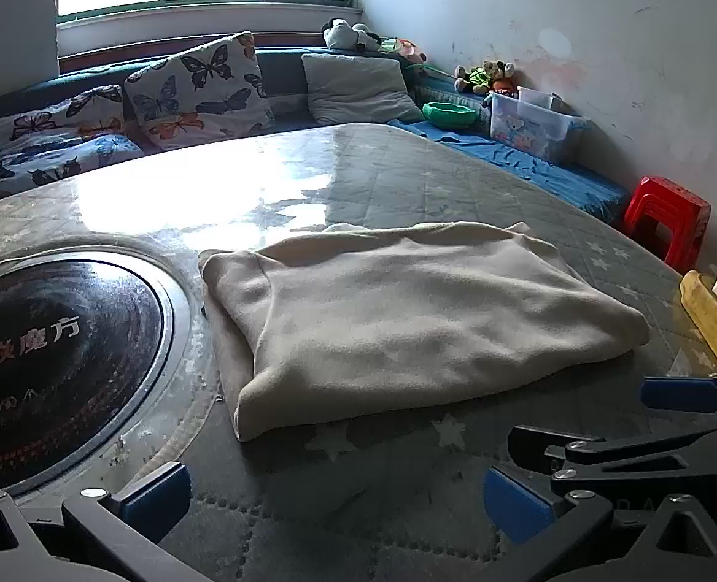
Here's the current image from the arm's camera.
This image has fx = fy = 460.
Q: what depth is the spot at pixel <139, 38> at
A: 83.7 inches.
Q: I'd like the distance from the camera to the spot at pixel <449, 190>.
A: 20.0 inches.
Q: how far away is the spot at pixel <122, 227> from the spot at pixel <277, 63>
A: 79.4 inches.
Q: What's the depth of the spot at pixel <188, 444> in this frame?
A: 7.5 inches.
Q: For this image, is the spot at pixel <277, 63> less than 42 inches away from the camera? Write 1 for yes and 0 for no.
A: 0
Q: Distance from the spot at pixel <46, 57> to the spot at pixel <139, 38>?
A: 31.8 inches.
Q: What is the depth value of the spot at pixel <122, 227>?
A: 14.8 inches.
